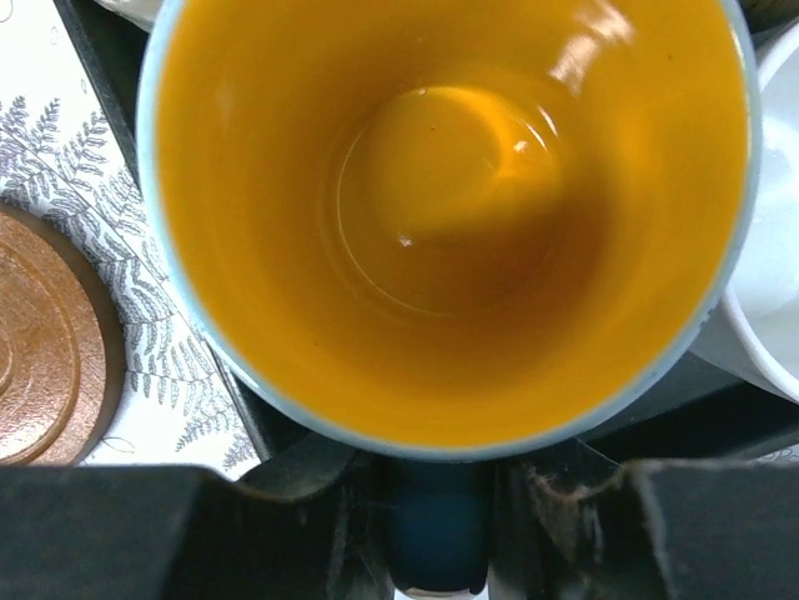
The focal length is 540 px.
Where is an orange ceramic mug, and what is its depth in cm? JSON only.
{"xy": [448, 174], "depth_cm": 13.0}
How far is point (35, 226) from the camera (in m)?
0.180
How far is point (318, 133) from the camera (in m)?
0.112
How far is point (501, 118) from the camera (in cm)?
12.6
